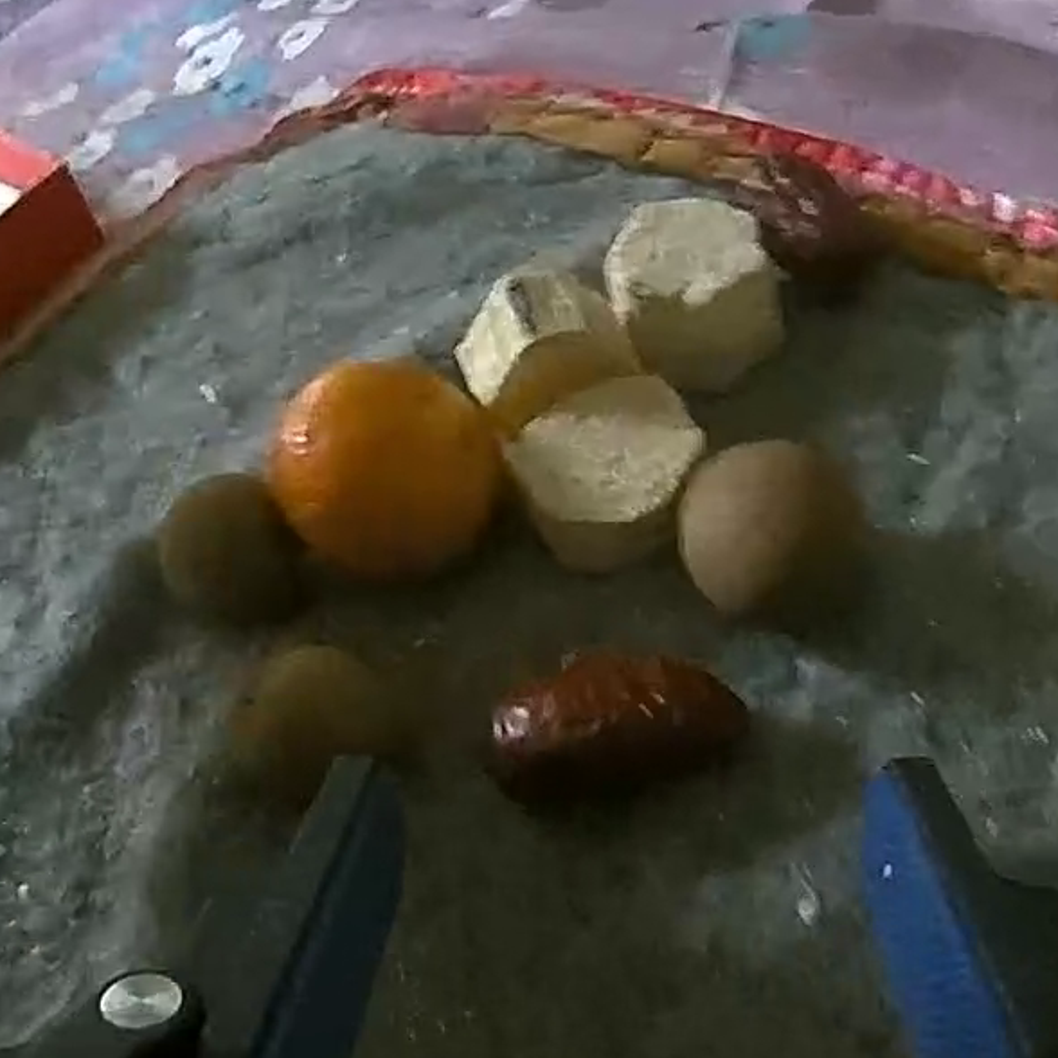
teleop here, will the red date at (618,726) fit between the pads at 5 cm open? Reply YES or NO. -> YES.
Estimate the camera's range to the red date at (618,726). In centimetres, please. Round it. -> 13 cm.
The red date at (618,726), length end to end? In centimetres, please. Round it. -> 3 cm.
